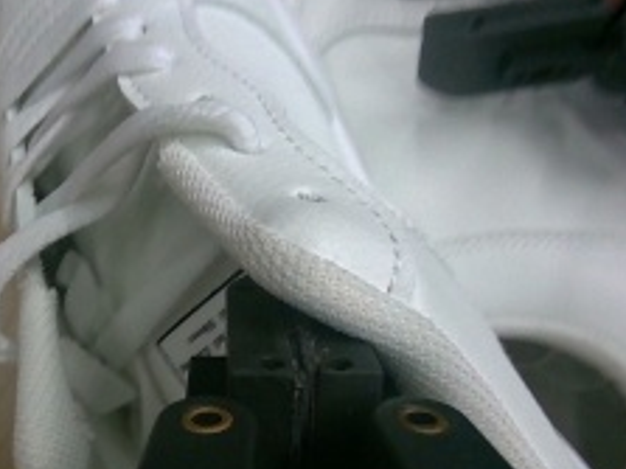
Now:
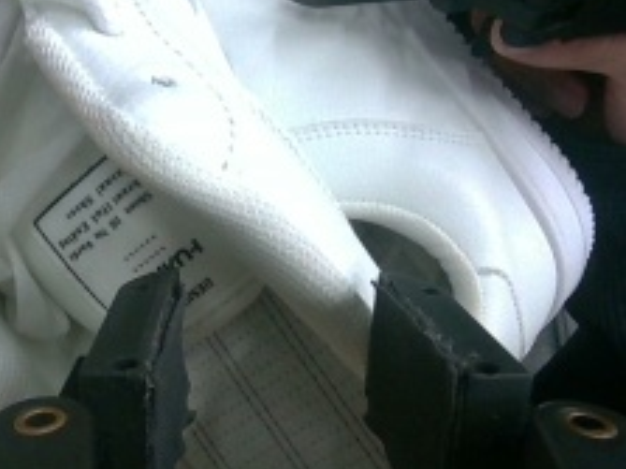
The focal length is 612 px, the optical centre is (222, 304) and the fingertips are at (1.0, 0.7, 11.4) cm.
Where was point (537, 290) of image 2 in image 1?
out of view
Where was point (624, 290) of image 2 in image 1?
out of view
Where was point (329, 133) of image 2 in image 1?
[483, 246]
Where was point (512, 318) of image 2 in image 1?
out of view
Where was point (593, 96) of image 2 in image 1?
out of view
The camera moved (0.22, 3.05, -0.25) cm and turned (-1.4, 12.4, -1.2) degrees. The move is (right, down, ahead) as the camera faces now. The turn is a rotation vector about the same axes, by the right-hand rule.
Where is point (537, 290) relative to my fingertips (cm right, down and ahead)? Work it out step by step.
Same point in image 1: out of view, so can't triangulate
Depth by eye: about 19.1 cm
Right of the camera = (x - centre x) * depth / focal length = (537 - 222) * 19.1 / 612 = 9.8 cm
Down from the camera = (y - centre y) * depth / focal length = (290 - 304) * 19.1 / 612 = -0.4 cm
Offset = (right, down, depth) - fingertips = (9.8, -0.4, 19.1) - (1.0, 0.7, 11.4) = (8.8, -1.1, 7.7) cm
Between the fingers? no
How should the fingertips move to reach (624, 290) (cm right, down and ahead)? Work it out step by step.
Same point in image 1: out of view, so can't triangulate
Depth by eye: about 27.2 cm
Right of the camera: about 18.1 cm
Down from the camera: about -0.6 cm
Offset = (right, down, depth) - fingertips = (18.1, -0.6, 27.2) - (1.0, 0.7, 11.4) = (17.1, -1.3, 15.8) cm
Between the fingers? no
